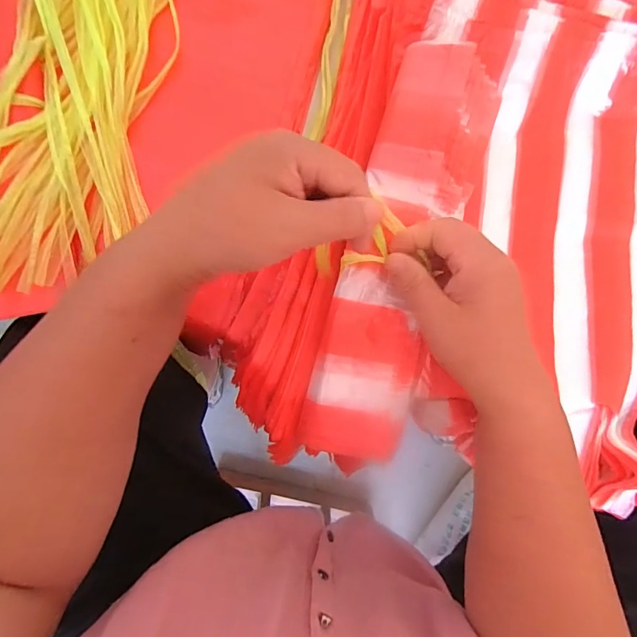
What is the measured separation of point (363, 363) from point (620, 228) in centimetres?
29.1

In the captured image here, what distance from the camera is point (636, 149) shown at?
38.2cm

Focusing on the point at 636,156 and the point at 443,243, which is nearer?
the point at 443,243

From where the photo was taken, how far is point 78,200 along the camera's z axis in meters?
0.33

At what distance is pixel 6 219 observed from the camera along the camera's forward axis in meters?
0.31

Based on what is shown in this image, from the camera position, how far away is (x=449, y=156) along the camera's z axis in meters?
0.30

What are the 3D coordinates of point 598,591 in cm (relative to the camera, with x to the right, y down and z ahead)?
(18.1, 17.7, 26.3)

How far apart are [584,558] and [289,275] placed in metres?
0.29

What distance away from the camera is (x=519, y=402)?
0.27 metres

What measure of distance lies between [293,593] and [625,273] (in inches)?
15.93

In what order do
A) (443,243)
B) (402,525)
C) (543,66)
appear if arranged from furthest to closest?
(402,525) → (543,66) → (443,243)

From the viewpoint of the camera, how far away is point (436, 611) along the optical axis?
1.081 ft

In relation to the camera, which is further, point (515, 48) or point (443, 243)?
point (515, 48)

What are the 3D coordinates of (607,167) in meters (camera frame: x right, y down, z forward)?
(0.272, -0.142, 0.383)

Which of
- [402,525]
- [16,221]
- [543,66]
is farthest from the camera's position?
[402,525]

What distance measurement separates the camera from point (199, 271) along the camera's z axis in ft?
0.72

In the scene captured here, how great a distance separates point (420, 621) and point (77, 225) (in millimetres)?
413

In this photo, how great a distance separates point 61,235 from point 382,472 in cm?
71.4

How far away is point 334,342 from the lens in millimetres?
310

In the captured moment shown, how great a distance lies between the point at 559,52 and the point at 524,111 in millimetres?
50

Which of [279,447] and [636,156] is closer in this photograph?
[279,447]

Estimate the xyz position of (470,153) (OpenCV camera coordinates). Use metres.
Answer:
(0.117, -0.127, 0.314)

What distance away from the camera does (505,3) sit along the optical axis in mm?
330
